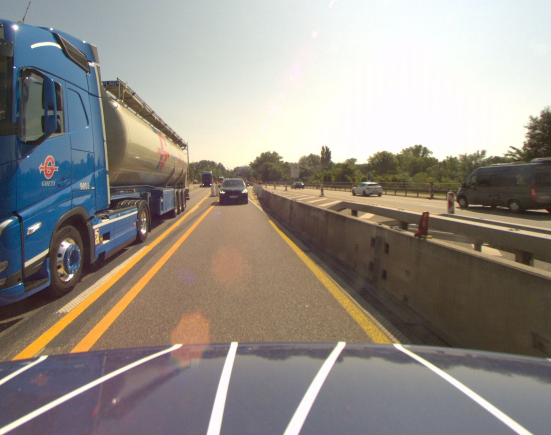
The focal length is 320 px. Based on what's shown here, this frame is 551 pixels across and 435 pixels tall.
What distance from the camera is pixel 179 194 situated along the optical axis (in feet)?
46.4

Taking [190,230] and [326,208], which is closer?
[190,230]

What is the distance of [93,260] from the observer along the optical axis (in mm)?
4905

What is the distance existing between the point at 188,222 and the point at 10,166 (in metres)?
9.67

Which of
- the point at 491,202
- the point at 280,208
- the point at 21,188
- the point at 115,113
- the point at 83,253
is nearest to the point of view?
the point at 21,188

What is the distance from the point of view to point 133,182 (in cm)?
812

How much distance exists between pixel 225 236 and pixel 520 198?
15.0 meters

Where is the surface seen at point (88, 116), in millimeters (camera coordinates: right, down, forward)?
(-3089, -1647, 4732)

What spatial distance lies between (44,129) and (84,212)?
66.3 inches

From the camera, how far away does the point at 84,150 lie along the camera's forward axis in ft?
15.2

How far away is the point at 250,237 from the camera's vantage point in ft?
30.1

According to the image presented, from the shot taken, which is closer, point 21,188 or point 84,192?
point 21,188

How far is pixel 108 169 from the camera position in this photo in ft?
20.7

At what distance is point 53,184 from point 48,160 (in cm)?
33

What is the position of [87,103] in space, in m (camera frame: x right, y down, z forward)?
(-3.13, -1.88, 4.76)

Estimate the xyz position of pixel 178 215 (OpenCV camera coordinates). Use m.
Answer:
(-4.34, -0.08, 13.60)

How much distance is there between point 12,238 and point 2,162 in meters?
0.80

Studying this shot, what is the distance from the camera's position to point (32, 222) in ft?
11.0

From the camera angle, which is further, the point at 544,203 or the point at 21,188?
the point at 544,203

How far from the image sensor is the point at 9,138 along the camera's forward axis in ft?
9.70

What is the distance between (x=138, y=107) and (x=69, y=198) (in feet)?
15.5

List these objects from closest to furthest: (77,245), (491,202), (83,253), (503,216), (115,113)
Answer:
(77,245) < (83,253) < (115,113) < (503,216) < (491,202)

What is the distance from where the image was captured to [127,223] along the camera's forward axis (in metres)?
6.63
